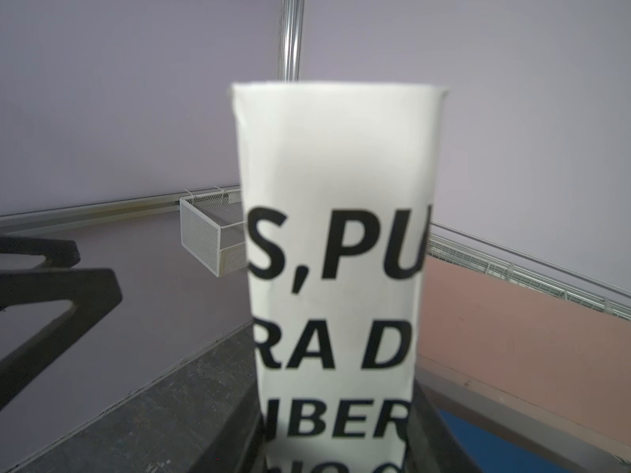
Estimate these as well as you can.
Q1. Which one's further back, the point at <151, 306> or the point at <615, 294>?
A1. The point at <151, 306>

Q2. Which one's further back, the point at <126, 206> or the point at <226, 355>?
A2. The point at <226, 355>

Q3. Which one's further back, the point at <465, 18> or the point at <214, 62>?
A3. The point at <214, 62>

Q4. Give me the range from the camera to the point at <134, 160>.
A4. 19.3 inches

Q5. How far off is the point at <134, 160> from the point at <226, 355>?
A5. 18.8 inches

